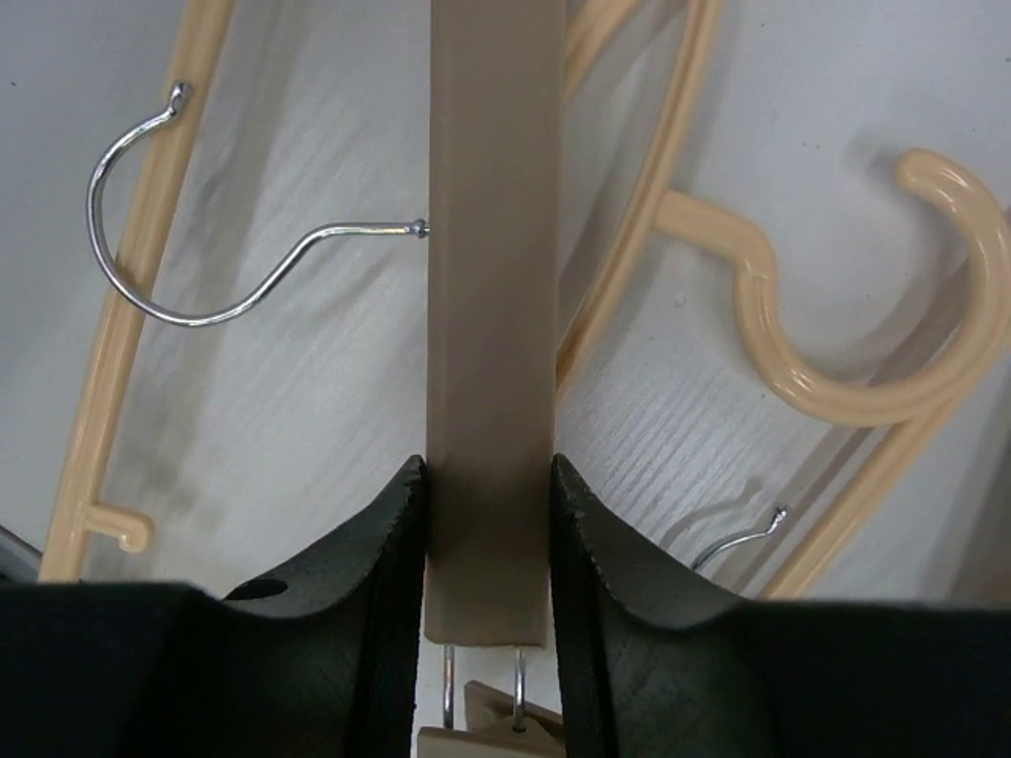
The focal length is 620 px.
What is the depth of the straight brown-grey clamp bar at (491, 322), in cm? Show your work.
Actual span ≈ 2.6 cm
Edge pixels: (428, 321), (553, 323)
Span in pixels = √((553 - 428)² + (323 - 321)²) = 125 px
Distance = focal length · actual span / span in pixels = 620 · 2.6 / 125 = 12.9 cm
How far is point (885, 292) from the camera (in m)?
0.158
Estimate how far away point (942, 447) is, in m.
0.165
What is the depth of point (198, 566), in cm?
17.1
